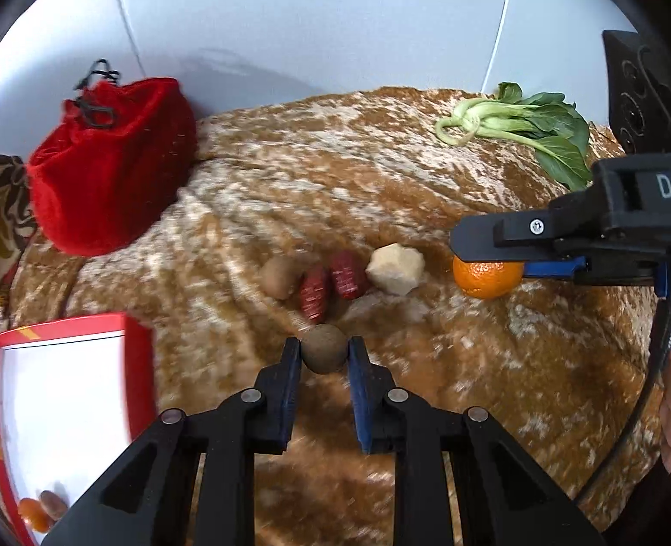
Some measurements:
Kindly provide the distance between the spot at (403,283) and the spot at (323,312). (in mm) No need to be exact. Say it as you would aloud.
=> Forty-four millimetres
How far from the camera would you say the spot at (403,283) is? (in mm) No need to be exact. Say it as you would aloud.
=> One hundred thirty-five millimetres
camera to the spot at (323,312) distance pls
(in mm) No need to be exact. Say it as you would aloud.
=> One hundred thirty-five millimetres
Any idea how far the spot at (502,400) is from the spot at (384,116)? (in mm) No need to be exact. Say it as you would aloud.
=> Two hundred forty-five millimetres
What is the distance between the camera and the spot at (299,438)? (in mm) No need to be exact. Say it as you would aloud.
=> One hundred six millimetres
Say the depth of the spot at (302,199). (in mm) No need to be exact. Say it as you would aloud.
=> One hundred sixty-eight millimetres
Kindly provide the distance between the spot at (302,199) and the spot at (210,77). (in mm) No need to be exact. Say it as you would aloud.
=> One hundred eighty-three millimetres
